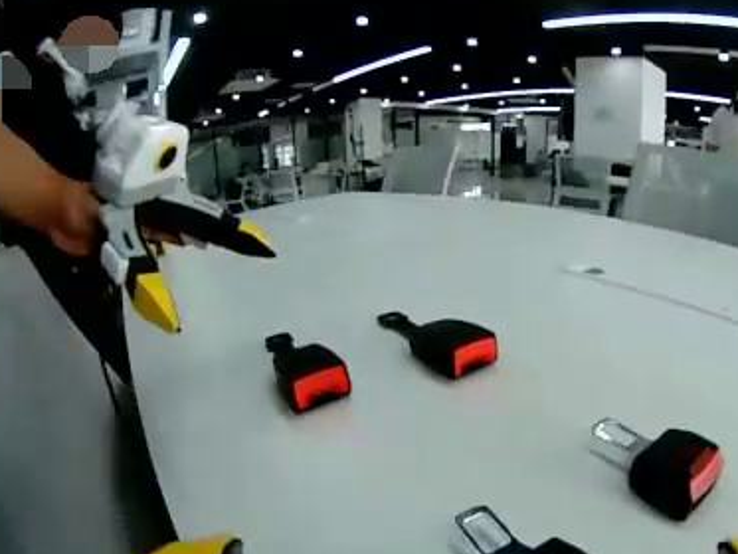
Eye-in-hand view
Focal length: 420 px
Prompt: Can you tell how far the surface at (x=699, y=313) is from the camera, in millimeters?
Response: 404

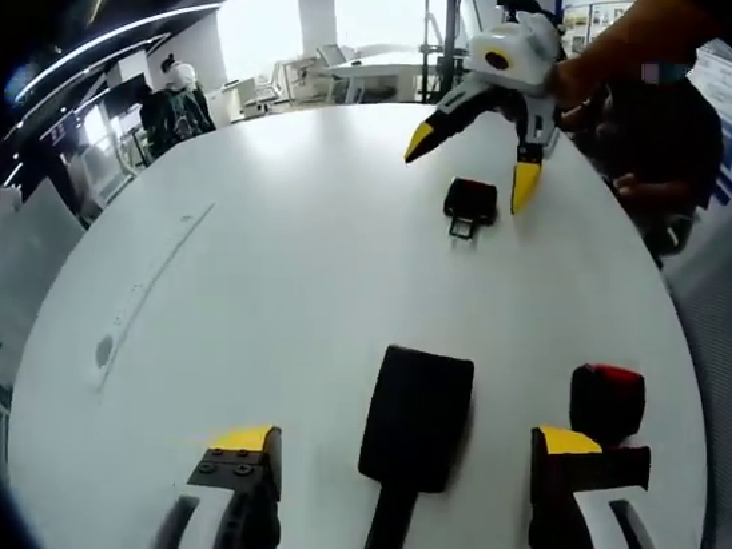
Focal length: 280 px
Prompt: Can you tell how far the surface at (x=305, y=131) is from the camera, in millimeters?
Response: 491

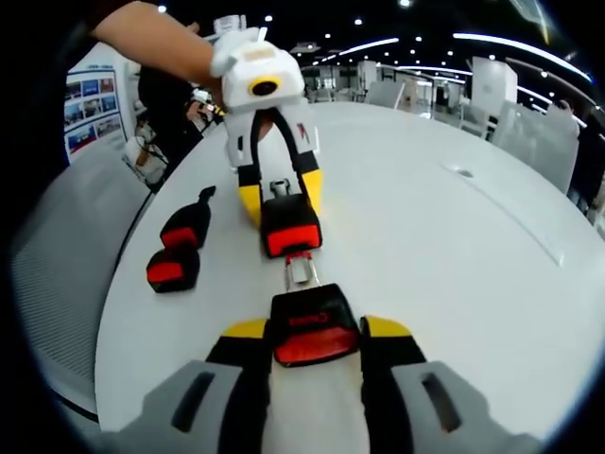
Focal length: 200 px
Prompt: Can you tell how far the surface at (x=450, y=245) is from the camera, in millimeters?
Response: 171

